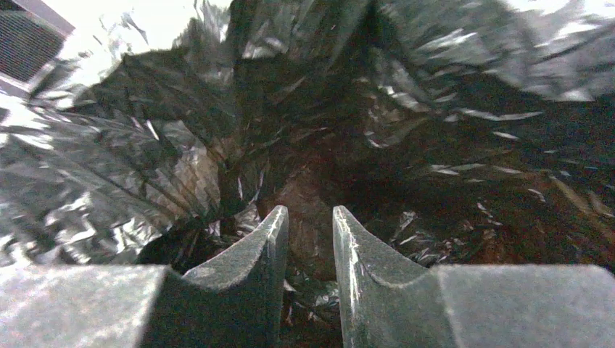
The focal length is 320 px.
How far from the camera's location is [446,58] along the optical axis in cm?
8.1

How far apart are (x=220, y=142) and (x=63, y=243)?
0.190 feet

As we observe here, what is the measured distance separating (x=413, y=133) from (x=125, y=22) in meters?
0.102

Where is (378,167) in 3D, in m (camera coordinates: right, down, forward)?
(0.034, -0.006, 0.163)

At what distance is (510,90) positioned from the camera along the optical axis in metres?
0.080

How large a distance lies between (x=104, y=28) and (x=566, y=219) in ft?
0.643

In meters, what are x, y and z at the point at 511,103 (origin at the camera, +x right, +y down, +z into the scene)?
(0.054, -0.020, 0.085)

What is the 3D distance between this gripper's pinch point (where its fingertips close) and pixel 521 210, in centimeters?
12.3

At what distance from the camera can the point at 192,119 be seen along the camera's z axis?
0.107 metres

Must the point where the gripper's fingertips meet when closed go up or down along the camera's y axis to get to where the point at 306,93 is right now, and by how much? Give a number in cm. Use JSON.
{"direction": "up", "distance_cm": 5.9}

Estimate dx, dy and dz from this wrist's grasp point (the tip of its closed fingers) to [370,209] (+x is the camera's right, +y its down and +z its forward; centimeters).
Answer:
(4.9, -0.1, 11.3)

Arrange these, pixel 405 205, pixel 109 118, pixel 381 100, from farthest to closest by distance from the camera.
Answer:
1. pixel 405 205
2. pixel 381 100
3. pixel 109 118

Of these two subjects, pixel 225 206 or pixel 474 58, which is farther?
pixel 225 206

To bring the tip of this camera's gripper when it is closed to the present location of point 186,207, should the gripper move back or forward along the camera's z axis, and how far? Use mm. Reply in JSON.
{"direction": "back", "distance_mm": 33}

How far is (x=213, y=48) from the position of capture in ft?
0.279

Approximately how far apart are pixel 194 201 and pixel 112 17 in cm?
6.3

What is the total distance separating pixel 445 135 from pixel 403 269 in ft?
0.206

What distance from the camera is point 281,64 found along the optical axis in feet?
0.334

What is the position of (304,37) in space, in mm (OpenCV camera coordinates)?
(-3, -42, 94)

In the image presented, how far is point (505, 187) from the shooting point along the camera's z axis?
159 millimetres

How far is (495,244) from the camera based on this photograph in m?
0.227

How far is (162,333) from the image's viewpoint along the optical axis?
3.6 cm

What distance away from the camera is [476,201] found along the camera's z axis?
0.202 m

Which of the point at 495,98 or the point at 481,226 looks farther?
the point at 481,226

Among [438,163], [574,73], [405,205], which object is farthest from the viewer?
[405,205]
